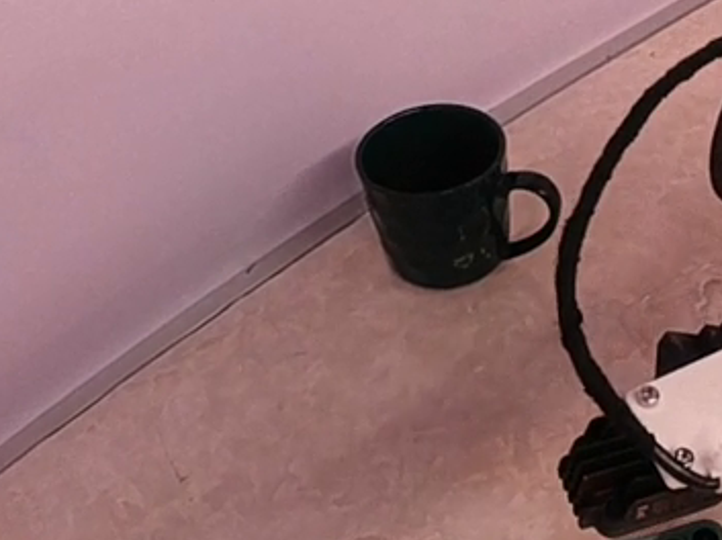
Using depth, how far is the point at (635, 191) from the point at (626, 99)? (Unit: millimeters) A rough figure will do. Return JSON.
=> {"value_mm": 115}
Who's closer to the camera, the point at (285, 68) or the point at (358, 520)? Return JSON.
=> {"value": "point at (358, 520)"}
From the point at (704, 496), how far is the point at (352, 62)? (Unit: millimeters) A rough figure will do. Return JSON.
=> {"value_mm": 385}
